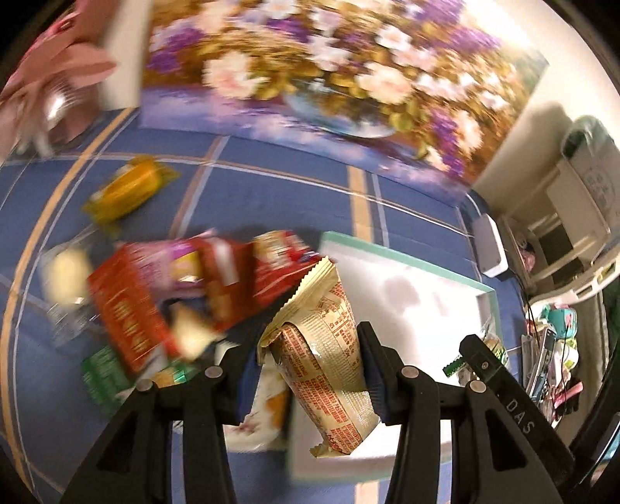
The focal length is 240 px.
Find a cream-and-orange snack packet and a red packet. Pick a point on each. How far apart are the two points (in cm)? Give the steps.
Cream-and-orange snack packet: pixel (310, 338), depth ≈ 9.6 cm
Red packet: pixel (285, 259), depth ≈ 19.0 cm
Offset across the image ≈ 4.0 cm
Depth offset = 19.0 - 9.6 = 9.4 cm
Total distance = sqrt(offset across the image^2 + depth offset^2) = sqrt(4.0^2 + 9.4^2) = 10.2 cm
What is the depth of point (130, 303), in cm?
14.2
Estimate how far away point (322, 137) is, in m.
0.31
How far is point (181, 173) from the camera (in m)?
0.25
